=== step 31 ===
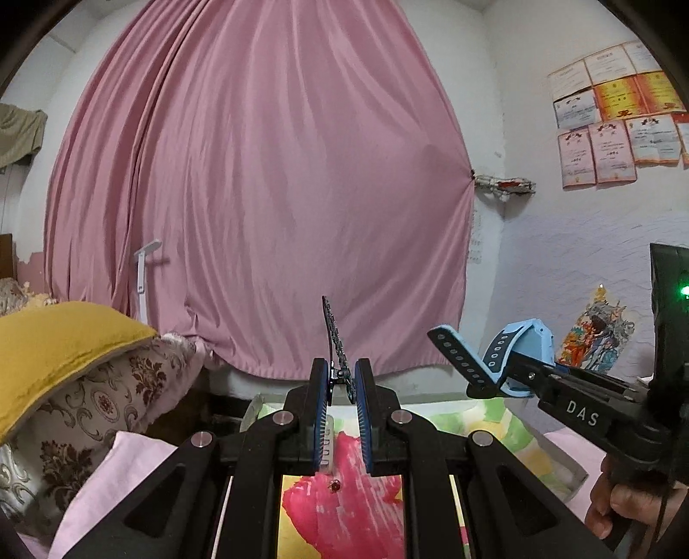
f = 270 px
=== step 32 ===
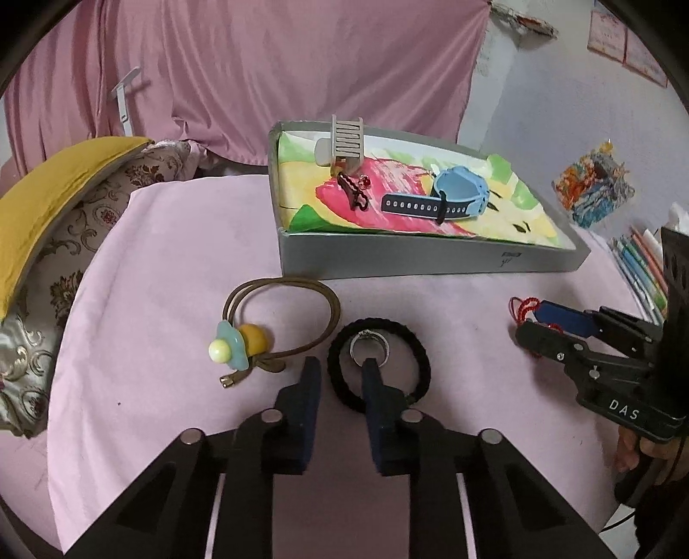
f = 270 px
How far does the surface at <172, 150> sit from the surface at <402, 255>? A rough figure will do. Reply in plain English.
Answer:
The actual distance between the surface at <402, 255> and the surface at <172, 150> is close to 34 inches.
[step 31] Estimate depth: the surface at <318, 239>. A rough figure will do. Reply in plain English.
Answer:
The surface at <318, 239> sits 43 inches from the camera.
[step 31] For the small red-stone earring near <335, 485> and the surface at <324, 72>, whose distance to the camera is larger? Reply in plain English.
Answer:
Depth comparison of the small red-stone earring near <335, 485> and the surface at <324, 72>: the farther is the surface at <324, 72>.
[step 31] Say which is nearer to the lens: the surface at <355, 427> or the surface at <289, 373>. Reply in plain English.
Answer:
In the depth comparison of the surface at <355, 427> and the surface at <289, 373>, the closer one is the surface at <355, 427>.
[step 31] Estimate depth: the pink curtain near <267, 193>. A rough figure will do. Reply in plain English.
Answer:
In camera coordinates, the pink curtain near <267, 193> has a depth of 40 inches.
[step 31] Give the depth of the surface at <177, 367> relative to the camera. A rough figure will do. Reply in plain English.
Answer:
From the lens, the surface at <177, 367> is about 28 inches away.
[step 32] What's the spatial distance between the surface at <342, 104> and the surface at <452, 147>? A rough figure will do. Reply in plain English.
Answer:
Taking depth into account, the surface at <342, 104> and the surface at <452, 147> are 32 inches apart.
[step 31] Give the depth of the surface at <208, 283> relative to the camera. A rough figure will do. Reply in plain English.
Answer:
From the lens, the surface at <208, 283> is about 42 inches away.
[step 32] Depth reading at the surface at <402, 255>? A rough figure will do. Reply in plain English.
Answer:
Looking through the camera, the surface at <402, 255> is about 6 inches away.
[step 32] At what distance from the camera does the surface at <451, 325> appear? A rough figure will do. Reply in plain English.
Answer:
From the lens, the surface at <451, 325> is about 6 inches away.
